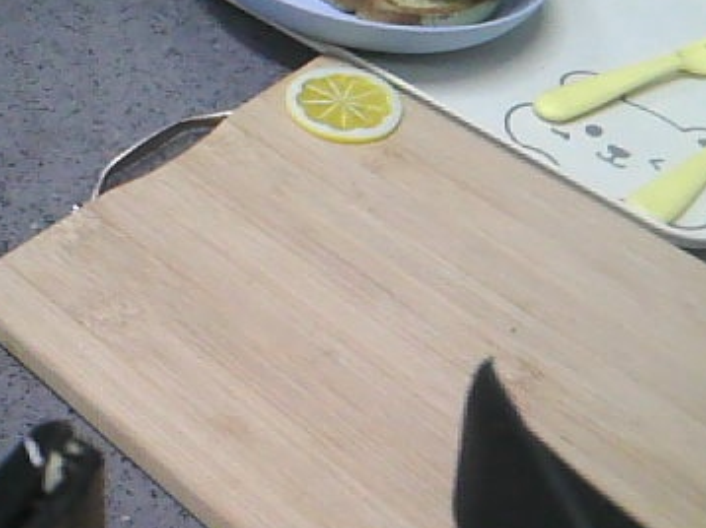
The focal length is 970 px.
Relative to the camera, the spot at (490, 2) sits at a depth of 55 cm.
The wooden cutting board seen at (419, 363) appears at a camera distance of 38 cm.
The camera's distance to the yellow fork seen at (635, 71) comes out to 55 cm.
